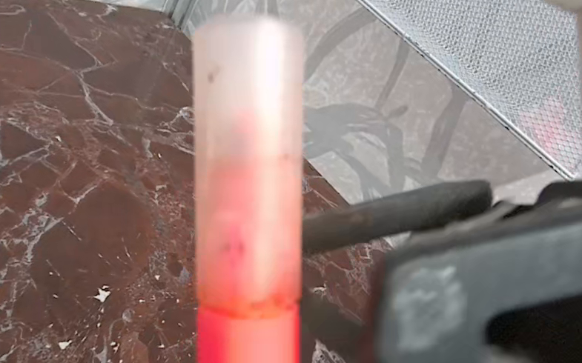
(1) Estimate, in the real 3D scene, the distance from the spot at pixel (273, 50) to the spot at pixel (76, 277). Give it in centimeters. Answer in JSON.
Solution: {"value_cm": 32.6}
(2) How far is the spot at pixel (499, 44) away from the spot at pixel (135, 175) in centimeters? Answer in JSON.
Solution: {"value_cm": 40.9}
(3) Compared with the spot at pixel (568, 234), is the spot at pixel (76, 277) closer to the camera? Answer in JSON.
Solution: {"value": false}
